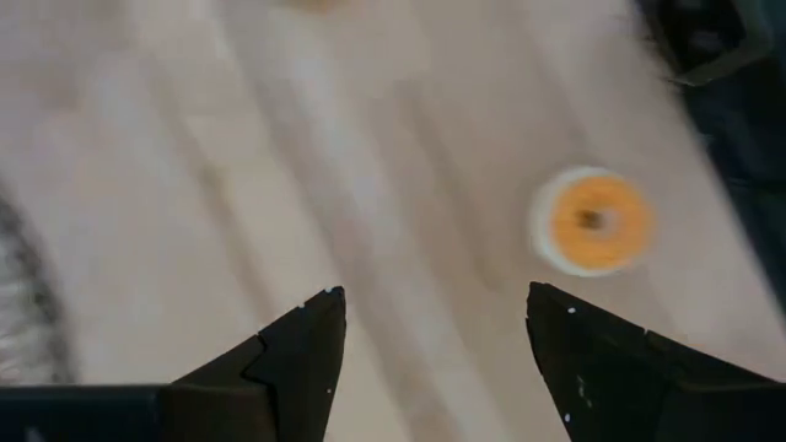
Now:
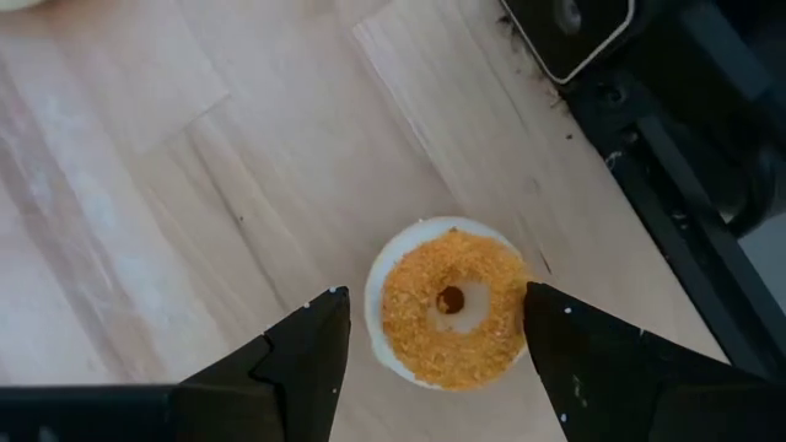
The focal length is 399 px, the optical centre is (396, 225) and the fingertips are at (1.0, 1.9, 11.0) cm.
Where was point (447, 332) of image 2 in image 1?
[590, 238]
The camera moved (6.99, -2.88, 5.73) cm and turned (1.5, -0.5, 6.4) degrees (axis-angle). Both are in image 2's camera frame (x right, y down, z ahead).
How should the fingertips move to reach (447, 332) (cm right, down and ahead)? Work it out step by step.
Match in image 1: (590, 238)
Lens distortion: small
Corrected for the turn = (590, 238) rotated by (-1.5, 0.5, -6.4) degrees = (595, 227)
Parallax in x = 595 - 447 = 148 px
Pixels from centre = 595 - 396 = 199 px
Depth = (focal length * move right - pixels from centre * move ahead) / parallax = (399 * 6.99 - 199 * 5.73) / 148 = (2789.01 - 1140.27) / 148 = 1648.74 / 148 = 11.1 cm
Right of the camera = (x - centre x) * depth / focal length = (447 - 396) * 11.1 / 399 = 1.4 cm
Down from the camera = (y - centre y) * depth / focal length = (332 - 225) * 11.1 / 399 = 3.0 cm
Offset = (right, down, depth) - fingertips = (1.4, 3.0, 11.1) - (1.0, 1.9, 11.0) = (0.4, 1.1, 0.1) cm
Between the fingers? maybe
